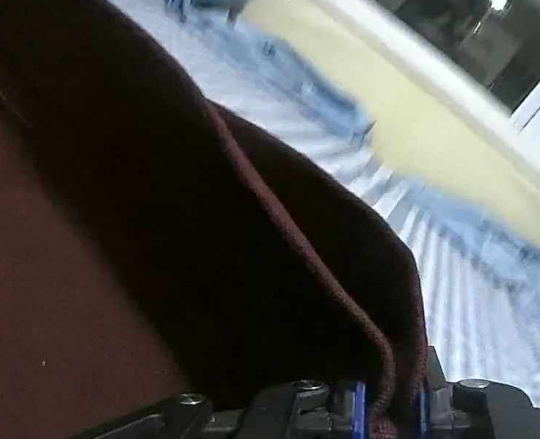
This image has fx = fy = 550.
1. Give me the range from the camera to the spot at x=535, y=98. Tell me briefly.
4.5 ft or so.
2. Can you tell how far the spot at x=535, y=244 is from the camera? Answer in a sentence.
Its depth is about 4.4 ft.
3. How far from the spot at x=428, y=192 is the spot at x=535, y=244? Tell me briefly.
About 1.1 ft.
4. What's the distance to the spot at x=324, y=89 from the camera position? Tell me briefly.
Looks like 4.5 ft.
